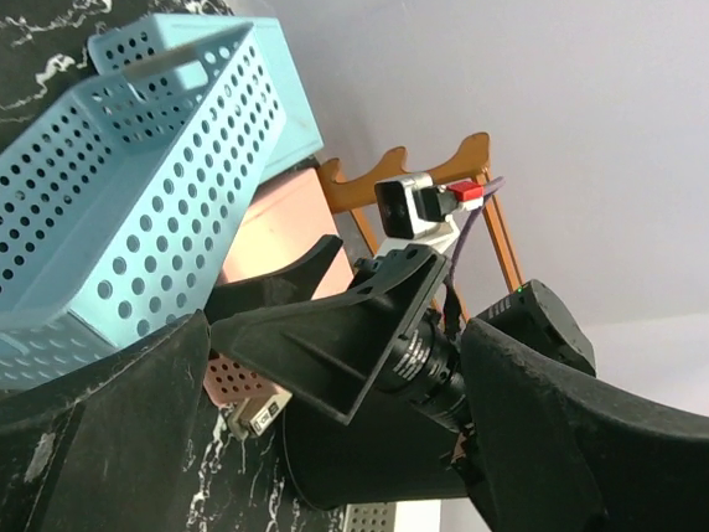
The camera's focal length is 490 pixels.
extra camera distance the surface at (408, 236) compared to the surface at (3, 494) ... 26.7cm
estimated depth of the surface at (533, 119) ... 80.7cm
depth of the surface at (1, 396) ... 34.7cm
